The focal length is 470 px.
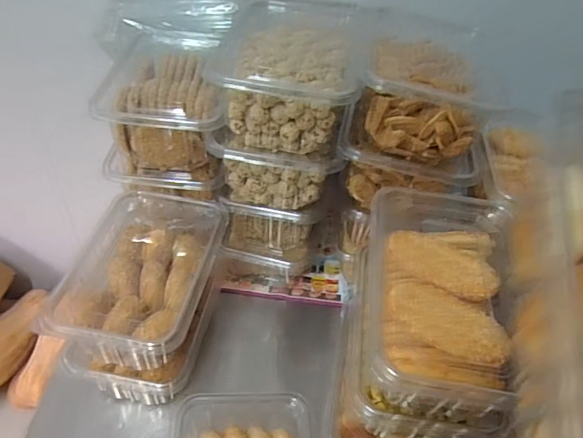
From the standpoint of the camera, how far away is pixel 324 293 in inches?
27.24

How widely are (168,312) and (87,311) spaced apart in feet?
0.267

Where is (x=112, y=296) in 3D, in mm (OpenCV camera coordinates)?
(-191, 83, 496)

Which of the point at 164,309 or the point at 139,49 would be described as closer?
the point at 164,309

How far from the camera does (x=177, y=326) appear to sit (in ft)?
1.507

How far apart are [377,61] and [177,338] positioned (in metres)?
0.360

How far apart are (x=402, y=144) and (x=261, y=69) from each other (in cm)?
17.2

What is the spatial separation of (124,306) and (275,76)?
28.8 centimetres

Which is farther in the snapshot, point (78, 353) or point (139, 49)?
point (139, 49)

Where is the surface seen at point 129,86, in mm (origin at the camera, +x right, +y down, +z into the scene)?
(-200, -162, 583)

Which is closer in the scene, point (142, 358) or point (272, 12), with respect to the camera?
point (142, 358)

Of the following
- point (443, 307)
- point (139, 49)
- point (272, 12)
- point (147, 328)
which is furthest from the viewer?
point (139, 49)

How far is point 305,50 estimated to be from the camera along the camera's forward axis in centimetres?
55.3

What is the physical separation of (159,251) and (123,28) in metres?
0.363

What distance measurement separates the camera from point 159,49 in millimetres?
657

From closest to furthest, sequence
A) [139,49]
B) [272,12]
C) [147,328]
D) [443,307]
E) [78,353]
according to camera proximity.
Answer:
[443,307] < [147,328] < [78,353] < [272,12] < [139,49]

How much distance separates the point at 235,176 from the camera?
56.0 cm

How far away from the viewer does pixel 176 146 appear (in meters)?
0.568

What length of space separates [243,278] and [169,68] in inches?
12.29

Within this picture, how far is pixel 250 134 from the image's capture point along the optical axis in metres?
0.516

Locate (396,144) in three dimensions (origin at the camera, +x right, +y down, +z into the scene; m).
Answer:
(0.112, -0.080, 0.513)

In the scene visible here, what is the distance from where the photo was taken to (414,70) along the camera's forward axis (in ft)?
1.751

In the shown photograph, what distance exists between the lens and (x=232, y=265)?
2.267ft
